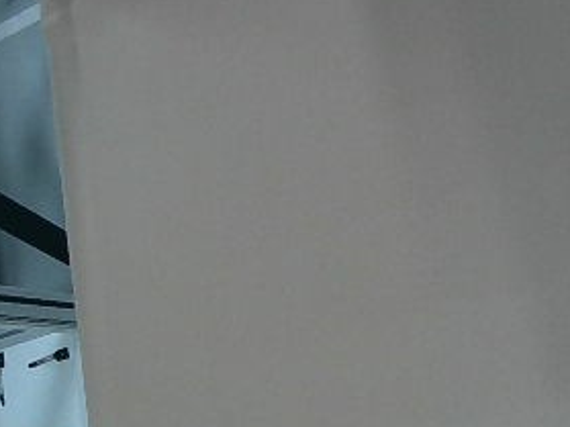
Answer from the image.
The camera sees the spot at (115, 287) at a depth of 51.4 cm.
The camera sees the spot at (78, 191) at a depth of 53.4 cm.
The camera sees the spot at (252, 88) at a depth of 48.8 cm.
